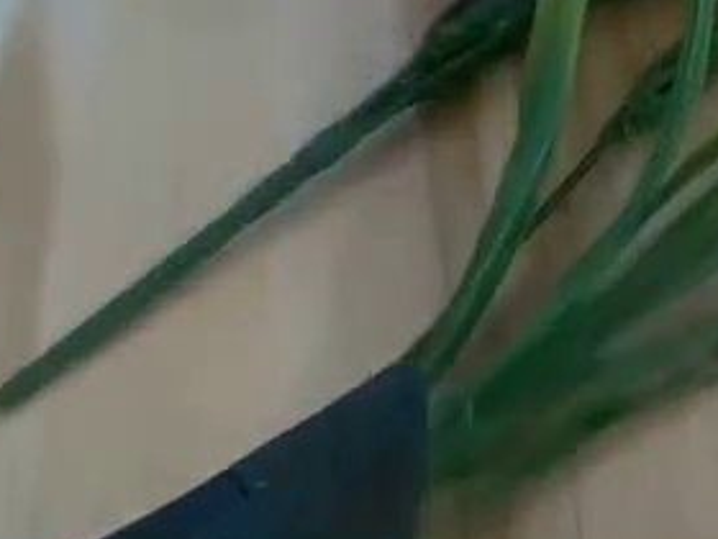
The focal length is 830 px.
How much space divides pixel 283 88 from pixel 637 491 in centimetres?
11.3

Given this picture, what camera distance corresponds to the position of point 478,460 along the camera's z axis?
13.9 centimetres

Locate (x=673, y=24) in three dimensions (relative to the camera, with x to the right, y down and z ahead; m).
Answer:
(0.063, -0.050, 0.159)

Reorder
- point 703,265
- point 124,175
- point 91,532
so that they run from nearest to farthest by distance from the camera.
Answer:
point 703,265, point 91,532, point 124,175

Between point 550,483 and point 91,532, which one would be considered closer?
point 550,483

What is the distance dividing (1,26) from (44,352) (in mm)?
90

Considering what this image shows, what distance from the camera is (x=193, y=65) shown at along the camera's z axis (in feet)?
0.653

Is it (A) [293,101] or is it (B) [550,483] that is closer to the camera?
(B) [550,483]

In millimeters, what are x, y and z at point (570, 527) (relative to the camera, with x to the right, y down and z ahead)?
(34, 42, 132)

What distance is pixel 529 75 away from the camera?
0.146m

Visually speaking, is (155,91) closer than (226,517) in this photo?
No

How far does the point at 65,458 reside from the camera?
172mm

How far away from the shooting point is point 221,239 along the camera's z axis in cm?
17.6

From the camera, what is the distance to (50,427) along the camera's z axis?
176 mm

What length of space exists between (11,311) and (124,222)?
2.8 cm

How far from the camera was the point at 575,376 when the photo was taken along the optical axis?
5.32 inches

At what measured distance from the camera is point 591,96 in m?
0.159

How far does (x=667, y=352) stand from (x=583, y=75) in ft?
0.197

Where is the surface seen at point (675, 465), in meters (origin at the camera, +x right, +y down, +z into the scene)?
(0.051, 0.032, 0.129)

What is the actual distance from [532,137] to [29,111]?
0.405ft

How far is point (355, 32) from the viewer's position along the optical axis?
18.7 centimetres

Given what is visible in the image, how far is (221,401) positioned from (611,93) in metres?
0.095

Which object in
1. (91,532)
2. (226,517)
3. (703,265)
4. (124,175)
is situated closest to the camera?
(226,517)
